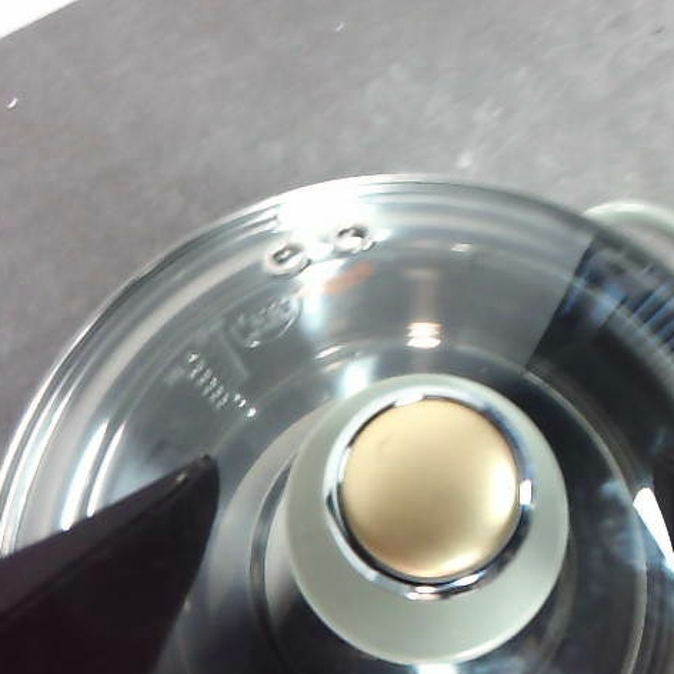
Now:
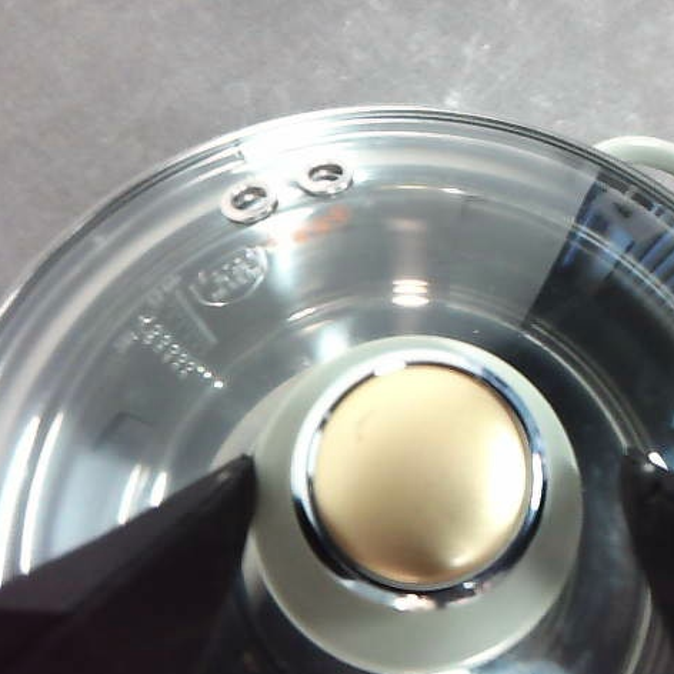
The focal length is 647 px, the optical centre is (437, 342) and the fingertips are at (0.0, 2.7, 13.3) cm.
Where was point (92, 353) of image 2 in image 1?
[147, 383]
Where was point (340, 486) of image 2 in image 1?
[364, 494]
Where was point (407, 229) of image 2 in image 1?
[423, 280]
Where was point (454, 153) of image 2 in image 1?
[465, 216]
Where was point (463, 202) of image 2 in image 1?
[473, 258]
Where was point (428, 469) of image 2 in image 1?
[437, 483]
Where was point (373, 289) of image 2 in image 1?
[392, 332]
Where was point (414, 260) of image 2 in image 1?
[429, 307]
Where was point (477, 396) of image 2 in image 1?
[479, 425]
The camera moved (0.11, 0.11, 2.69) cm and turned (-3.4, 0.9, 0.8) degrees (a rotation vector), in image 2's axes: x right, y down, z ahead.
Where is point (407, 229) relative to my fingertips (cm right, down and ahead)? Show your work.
In image 1: (423, 280)
Lens distortion: small, but the point shifts too little to triangulate reliably
Depth by eye ≈ 21.7 cm
Right of the camera = (x - centre x) * depth / focal length = (407 - 437) * 21.7 / 647 = -1.0 cm
Down from the camera = (y - centre y) * depth / focal length = (229 - 342) * 21.7 / 647 = -3.8 cm
Offset = (right, down, depth) - fingertips = (-1.0, -3.8, 21.7) - (0.0, 2.7, 13.3) = (-1.0, -6.5, 8.4) cm
If I closed now, would that point be between the fingertips? no
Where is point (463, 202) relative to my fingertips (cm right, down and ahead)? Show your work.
In image 1: (473, 258)
Lens distortion: small, but the point shifts too little to triangulate reliably
Depth by eye ≈ 21.3 cm
Right of the camera = (x - centre x) * depth / focal length = (463 - 437) * 21.3 / 647 = 0.9 cm
Down from the camera = (y - centre y) * depth / focal length = (202 - 342) * 21.3 / 647 = -4.6 cm
Offset = (right, down, depth) - fingertips = (0.9, -4.6, 21.3) - (0.0, 2.7, 13.3) = (0.9, -7.3, 8.0) cm
If I closed now, would that point be between the fingertips? no
